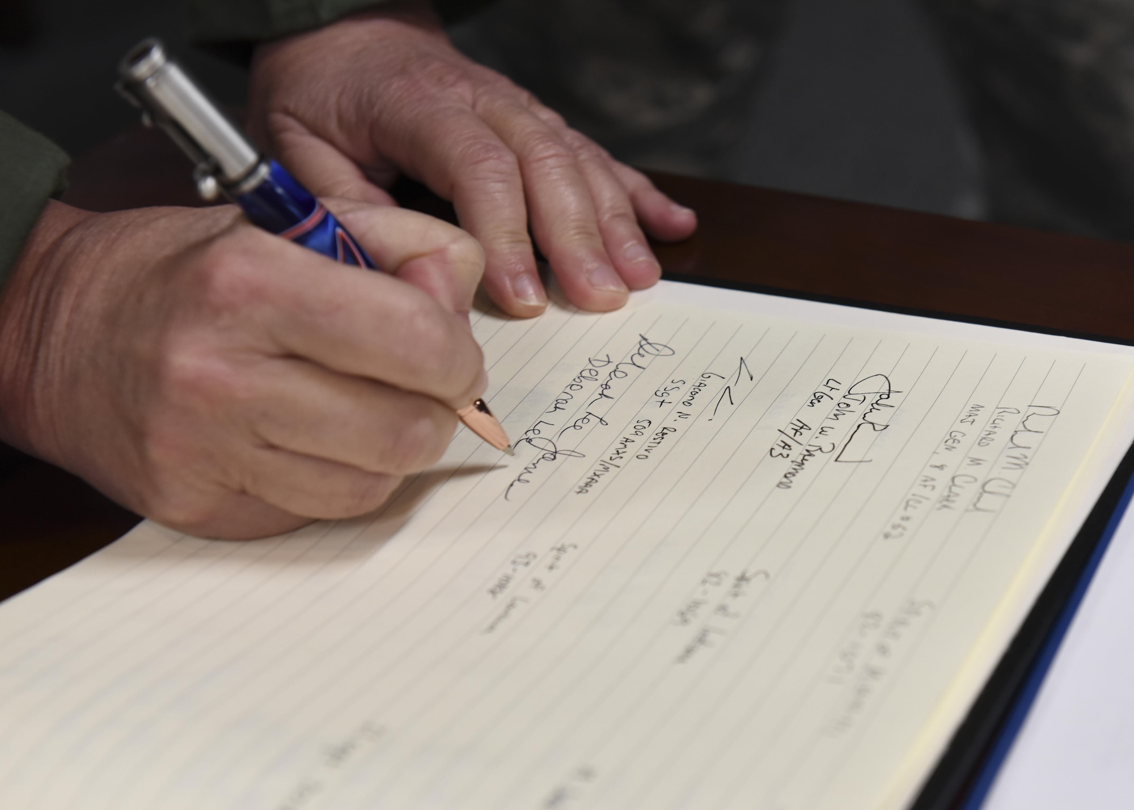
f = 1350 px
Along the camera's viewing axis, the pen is 31.8 centimeters out.
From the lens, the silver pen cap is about 30.7 centimeters away.
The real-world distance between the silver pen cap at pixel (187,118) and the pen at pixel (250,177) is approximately 2.0 centimeters.
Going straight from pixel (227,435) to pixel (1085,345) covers 23.9 centimeters.
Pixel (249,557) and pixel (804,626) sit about 14.3 centimeters from each other.
